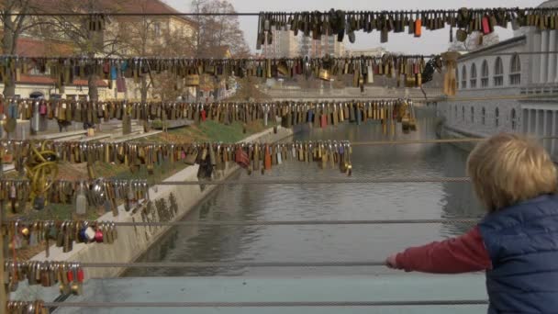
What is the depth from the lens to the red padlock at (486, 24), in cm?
378.5
